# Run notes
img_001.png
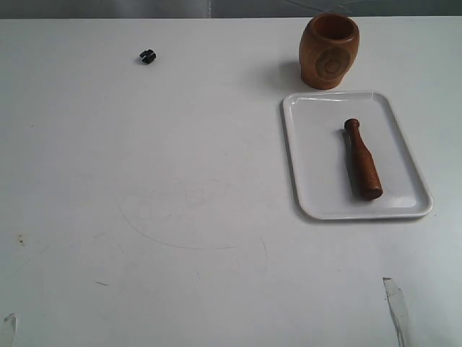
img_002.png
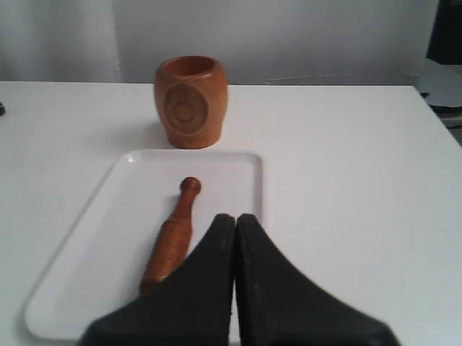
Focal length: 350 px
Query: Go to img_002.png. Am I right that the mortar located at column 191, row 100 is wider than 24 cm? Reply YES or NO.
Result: NO.
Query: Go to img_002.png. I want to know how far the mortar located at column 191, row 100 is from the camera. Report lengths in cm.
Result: 48.1 cm.
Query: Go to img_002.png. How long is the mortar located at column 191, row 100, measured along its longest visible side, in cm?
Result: 14.7 cm.
